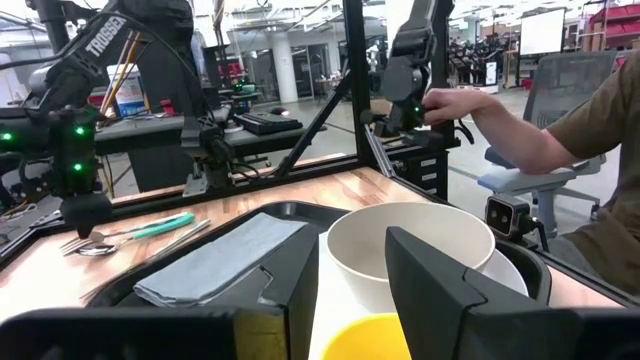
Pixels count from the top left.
(1) Along the approach axis, how far is the bowl at (445, 226) ahead of the jaws (m)? Roughly is fine.
Solution: about 0.25 m
(2) Should the jaws be shifted right to match up with the bowl at (445, 226)? Return a boolean.
Solution: true
